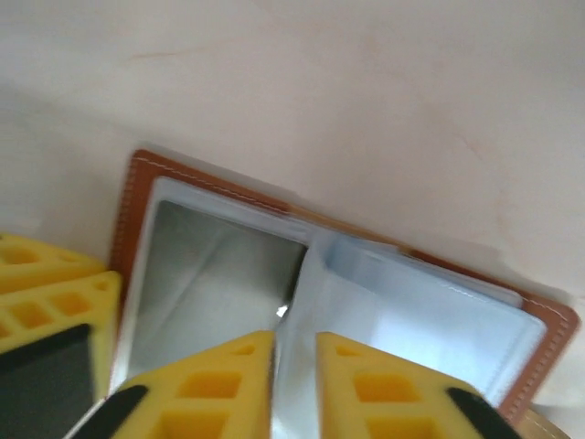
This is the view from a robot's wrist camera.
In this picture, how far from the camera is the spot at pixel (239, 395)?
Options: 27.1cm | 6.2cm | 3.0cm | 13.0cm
6.2cm
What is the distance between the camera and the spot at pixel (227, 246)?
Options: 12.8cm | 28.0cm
12.8cm
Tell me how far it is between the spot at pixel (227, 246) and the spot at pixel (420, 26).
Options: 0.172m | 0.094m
0.094m
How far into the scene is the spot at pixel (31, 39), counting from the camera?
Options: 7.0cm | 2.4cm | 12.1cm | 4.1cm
12.1cm
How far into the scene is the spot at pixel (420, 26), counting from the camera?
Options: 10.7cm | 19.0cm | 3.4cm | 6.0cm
10.7cm
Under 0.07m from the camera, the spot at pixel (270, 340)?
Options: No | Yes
No
